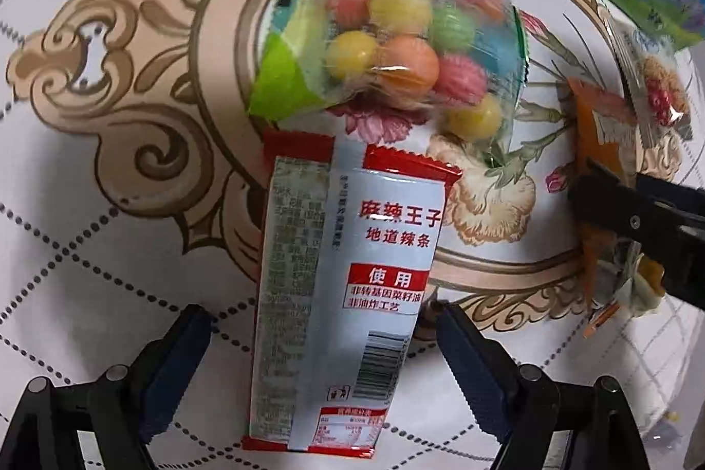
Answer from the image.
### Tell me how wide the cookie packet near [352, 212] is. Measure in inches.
Close to 2.0 inches.

